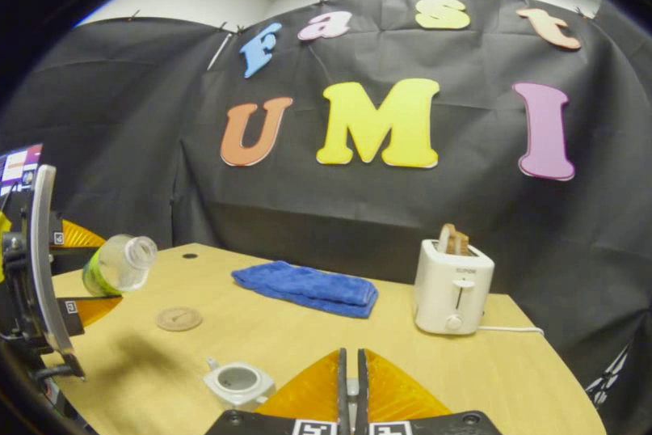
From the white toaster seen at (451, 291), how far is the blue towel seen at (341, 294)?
around 23.9 cm

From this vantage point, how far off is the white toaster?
around 40.5 cm

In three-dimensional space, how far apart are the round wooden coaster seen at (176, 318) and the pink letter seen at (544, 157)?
around 85.8 cm

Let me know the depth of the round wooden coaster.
around 35.5 cm

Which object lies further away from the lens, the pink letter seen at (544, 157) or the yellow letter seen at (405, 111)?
the yellow letter

